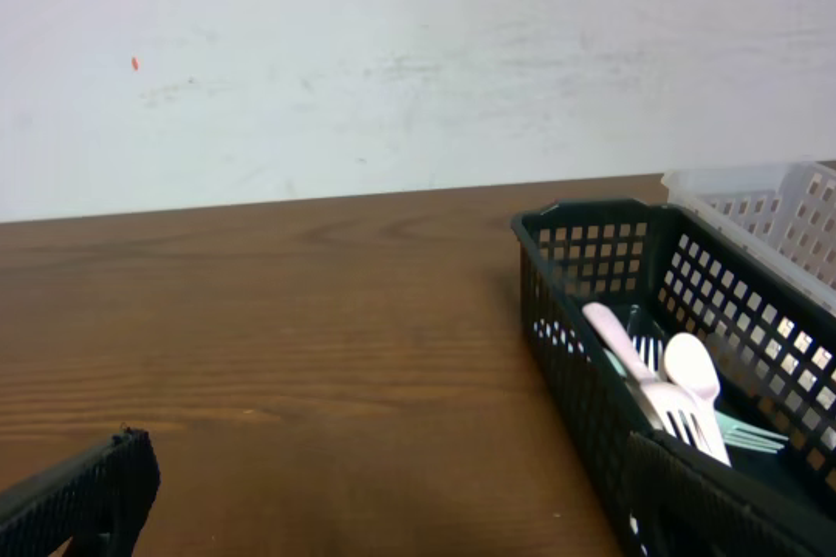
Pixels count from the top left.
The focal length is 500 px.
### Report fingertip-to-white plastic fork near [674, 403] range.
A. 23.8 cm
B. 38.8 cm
A. 23.8 cm

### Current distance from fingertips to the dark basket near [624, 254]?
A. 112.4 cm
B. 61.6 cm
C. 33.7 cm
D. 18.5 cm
C. 33.7 cm

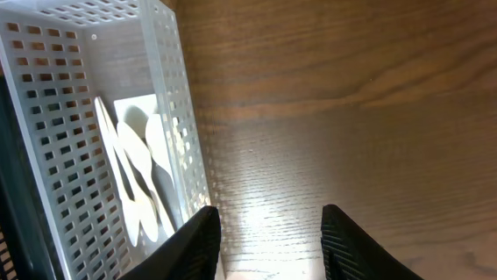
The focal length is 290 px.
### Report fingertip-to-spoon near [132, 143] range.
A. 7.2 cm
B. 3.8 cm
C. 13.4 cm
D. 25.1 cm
D. 25.1 cm

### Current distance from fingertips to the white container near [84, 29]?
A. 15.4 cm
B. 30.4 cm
B. 30.4 cm

